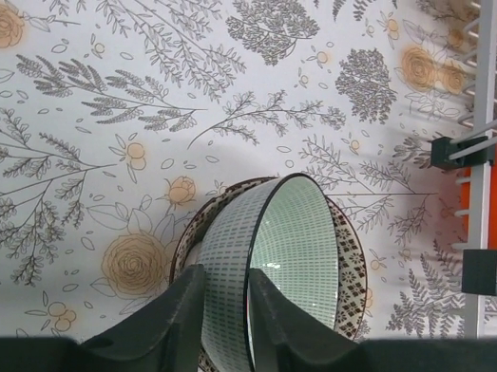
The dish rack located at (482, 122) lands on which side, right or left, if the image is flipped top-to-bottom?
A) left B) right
B)
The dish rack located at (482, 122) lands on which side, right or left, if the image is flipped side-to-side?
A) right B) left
B)
